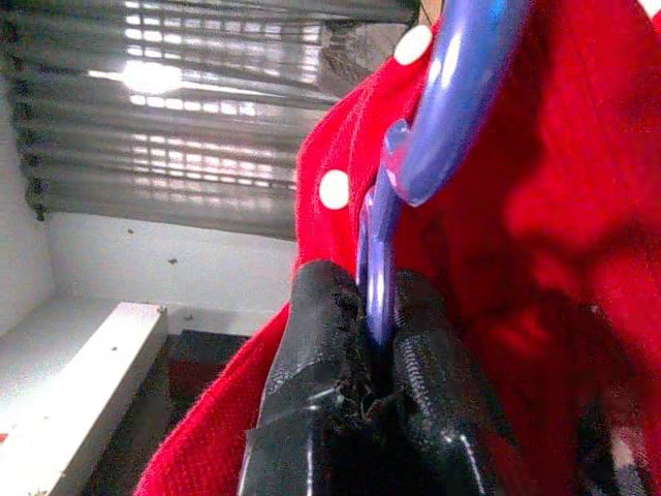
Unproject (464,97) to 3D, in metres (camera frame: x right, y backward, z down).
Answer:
(0.017, -0.052, -0.018)

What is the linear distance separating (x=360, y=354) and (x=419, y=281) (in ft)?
0.080

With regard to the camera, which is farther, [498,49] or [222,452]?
[222,452]

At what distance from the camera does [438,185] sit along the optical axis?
0.060 metres

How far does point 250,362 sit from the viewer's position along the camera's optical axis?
9.2cm

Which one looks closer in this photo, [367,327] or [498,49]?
[498,49]

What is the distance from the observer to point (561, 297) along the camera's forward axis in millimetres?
119

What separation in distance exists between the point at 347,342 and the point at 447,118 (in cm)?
3.5

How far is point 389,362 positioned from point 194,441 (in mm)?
40

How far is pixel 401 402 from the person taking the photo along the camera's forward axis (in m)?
0.060

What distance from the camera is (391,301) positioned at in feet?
0.231

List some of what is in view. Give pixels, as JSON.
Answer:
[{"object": "blue hanger", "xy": [454, 93]}]

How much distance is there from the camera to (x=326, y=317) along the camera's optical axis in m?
0.068

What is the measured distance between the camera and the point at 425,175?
0.060 metres

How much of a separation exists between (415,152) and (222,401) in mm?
60

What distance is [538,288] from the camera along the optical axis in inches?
4.72

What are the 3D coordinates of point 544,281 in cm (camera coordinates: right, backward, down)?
(6.1, -11.9, 1.0)

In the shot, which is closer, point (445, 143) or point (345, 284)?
point (445, 143)
